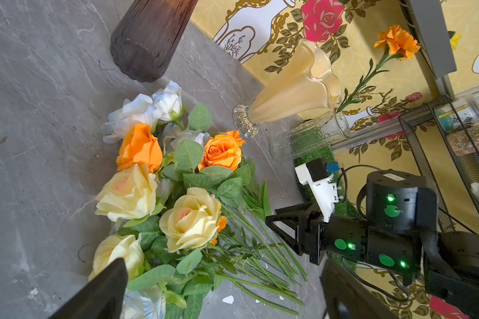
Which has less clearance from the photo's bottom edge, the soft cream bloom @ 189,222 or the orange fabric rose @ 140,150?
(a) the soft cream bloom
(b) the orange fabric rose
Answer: a
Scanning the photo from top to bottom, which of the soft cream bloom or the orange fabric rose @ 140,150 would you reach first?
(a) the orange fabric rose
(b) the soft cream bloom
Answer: a
